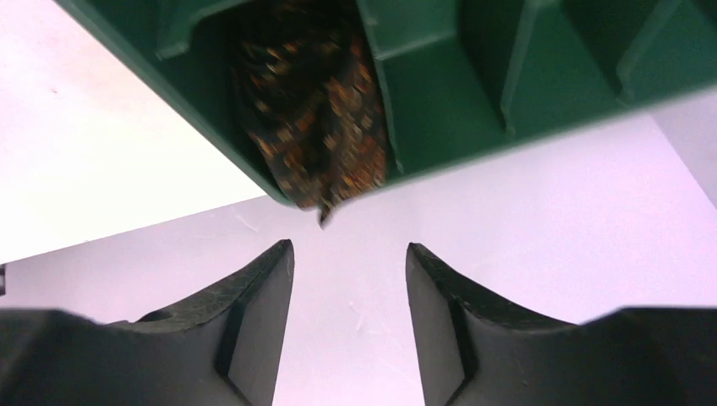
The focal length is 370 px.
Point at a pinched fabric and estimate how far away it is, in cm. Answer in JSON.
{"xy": [312, 120], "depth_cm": 13.9}
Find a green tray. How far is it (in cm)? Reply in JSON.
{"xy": [504, 71], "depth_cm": 17.2}
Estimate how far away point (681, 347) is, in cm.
3.2
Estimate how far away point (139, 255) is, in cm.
39.6
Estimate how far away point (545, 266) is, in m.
0.351
